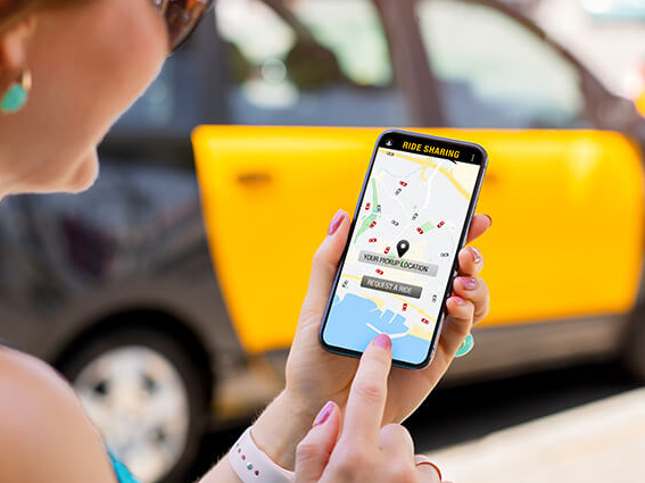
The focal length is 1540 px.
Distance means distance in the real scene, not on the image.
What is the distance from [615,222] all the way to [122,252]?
2168 millimetres

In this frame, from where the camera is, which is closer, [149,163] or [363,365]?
[363,365]

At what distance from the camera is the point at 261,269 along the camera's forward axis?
4884mm

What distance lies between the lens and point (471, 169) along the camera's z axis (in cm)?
171

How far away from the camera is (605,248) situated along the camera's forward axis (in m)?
5.91

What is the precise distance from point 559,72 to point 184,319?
76.3 inches

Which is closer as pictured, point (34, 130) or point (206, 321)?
point (34, 130)

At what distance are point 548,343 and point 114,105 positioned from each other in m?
4.69

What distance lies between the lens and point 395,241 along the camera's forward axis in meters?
1.63

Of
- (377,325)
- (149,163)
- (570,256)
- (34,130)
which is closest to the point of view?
(34,130)

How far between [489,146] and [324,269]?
153 inches

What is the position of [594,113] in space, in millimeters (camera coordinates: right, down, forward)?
(1056, -500, 5945)

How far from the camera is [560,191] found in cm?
563

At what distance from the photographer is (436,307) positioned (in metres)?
1.60

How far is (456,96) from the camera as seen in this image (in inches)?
215

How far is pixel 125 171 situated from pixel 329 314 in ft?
10.5

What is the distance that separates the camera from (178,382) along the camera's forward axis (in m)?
4.90

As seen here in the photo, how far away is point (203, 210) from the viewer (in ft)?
15.7

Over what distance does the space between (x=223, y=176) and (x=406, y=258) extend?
10.6ft

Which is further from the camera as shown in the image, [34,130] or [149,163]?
[149,163]

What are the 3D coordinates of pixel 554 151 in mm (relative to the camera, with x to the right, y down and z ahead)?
(854, -331, 5642)

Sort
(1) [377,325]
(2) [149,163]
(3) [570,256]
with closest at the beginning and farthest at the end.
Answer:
(1) [377,325] < (2) [149,163] < (3) [570,256]

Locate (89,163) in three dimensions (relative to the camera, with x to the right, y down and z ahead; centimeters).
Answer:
(-20, -7, 132)
